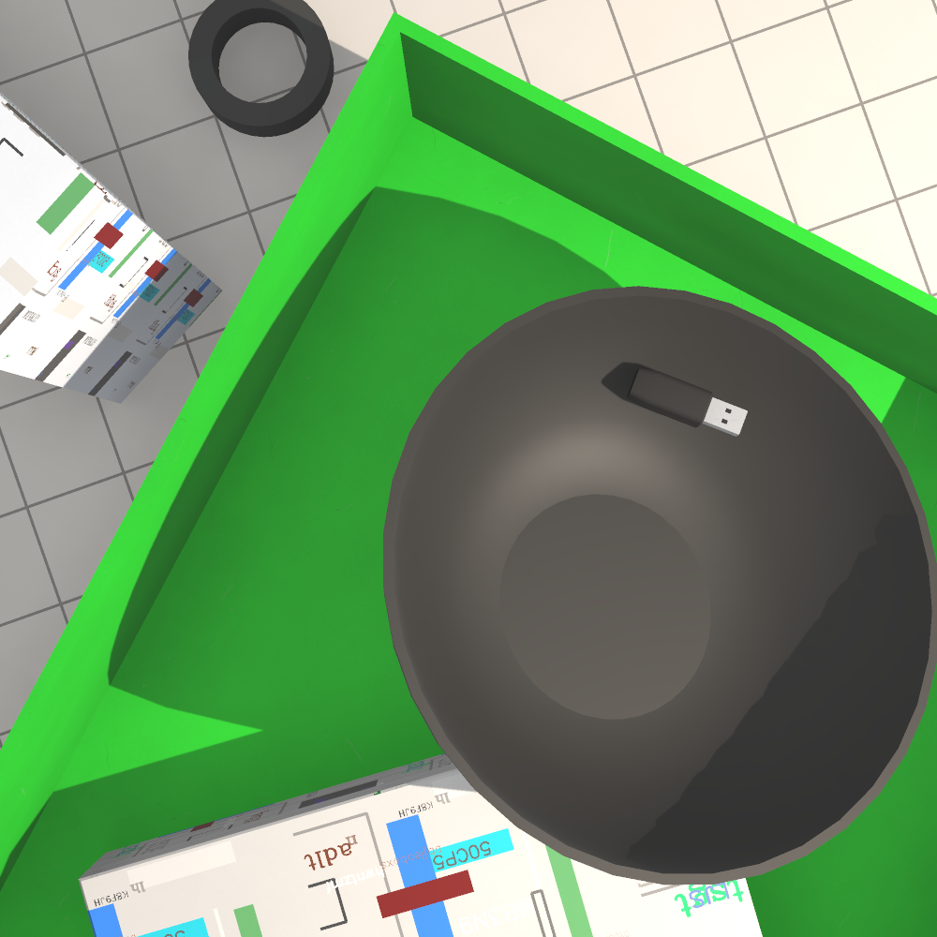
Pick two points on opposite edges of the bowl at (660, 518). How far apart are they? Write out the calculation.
Real span ~ 17.5 cm
Edge pixels: (660, 288), (660, 884)
Span in pixels = 884 - 288 = 596 px
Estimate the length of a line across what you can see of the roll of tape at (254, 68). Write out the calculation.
Real span ~ 4.8 cm
Edge pixels: (189, 68), (333, 68)
Span in pixels = 333 - 189 = 144 px
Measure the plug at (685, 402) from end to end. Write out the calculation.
Real span ~ 3.6 cm
Edge pixels: (633, 382), (742, 424)
Span in pixels = sqrt((742 - 633)**2 + (424 - 382)**2) = 117 px
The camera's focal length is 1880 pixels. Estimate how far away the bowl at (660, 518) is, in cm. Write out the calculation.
Depth = focal length * real span / span in pixels = 1880 * 17.5 / 596 = 55.2 cm
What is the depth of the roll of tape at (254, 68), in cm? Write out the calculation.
Depth = focal length * real span / span in pixels = 1880 * 4.8 / 144 = 62.7 cm
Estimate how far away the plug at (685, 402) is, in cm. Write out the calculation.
Depth = focal length * real span / span in pixels = 1880 * 3.6 / 117 = 57.8 cm
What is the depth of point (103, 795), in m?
0.643
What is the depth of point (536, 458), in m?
0.592
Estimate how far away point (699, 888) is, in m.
0.595
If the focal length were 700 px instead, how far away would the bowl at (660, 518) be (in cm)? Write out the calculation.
Depth = focal length * real span / span in pixels = 700 * 17.5 / 596 = 20.6 cm
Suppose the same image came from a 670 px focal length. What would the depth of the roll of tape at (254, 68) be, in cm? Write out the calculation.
Depth = focal length * real span / span in pixels = 670 * 4.8 / 144 = 22.3 cm
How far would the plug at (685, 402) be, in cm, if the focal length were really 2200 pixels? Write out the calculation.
Depth = focal length * real span / span in pixels = 2200 * 3.6 / 117 = 67.7 cm
